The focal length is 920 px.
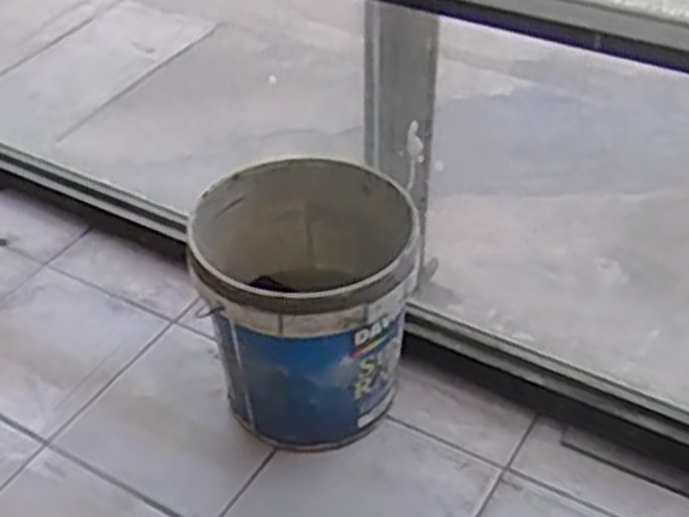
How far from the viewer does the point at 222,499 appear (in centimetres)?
128.6

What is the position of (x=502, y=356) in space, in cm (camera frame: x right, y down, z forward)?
(24.5, 15.2, 142.7)

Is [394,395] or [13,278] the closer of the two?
[394,395]

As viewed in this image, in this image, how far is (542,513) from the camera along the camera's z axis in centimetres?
126.1

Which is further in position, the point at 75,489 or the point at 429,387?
the point at 429,387

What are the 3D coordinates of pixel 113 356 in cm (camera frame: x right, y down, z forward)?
(-40.3, 17.0, 157.5)

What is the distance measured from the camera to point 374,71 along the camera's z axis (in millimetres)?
1304

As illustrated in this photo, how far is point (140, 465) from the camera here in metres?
1.35

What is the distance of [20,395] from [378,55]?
0.82 m

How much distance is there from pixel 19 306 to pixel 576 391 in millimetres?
1008

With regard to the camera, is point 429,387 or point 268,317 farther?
point 429,387

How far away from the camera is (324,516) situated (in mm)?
1265

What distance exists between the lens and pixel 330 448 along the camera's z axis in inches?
53.24

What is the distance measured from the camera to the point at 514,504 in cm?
127.0

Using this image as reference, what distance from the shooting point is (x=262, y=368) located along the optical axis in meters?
1.24

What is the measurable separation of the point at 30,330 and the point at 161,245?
28.9 centimetres

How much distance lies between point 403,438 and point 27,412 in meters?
0.62

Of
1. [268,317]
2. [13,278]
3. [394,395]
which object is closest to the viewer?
[268,317]

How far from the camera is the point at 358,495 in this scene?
1292 mm

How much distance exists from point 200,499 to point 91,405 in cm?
30.0

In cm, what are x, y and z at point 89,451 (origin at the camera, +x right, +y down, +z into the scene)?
(-39.0, 29.4, 137.5)

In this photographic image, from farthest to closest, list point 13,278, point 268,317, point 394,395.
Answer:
point 13,278 → point 394,395 → point 268,317

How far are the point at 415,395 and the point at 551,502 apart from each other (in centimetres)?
27.0
